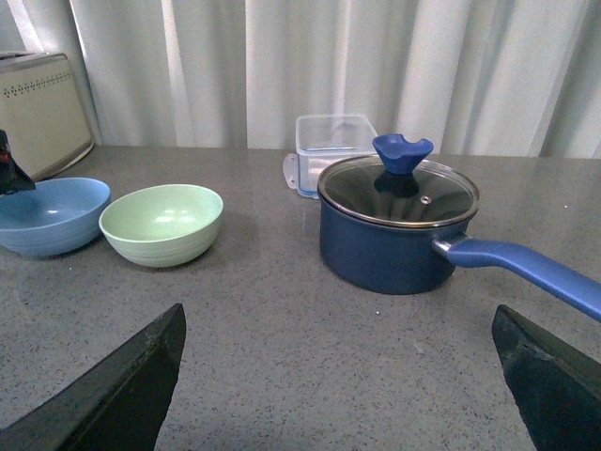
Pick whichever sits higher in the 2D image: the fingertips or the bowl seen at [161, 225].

In the 2D image, the bowl seen at [161, 225] appears higher than the fingertips.

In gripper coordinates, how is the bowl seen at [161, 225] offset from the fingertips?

Move 189mm to the left, 167mm down and 344mm forward.

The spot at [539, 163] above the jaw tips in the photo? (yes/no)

Yes.

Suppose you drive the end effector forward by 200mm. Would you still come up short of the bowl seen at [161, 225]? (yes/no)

Yes.

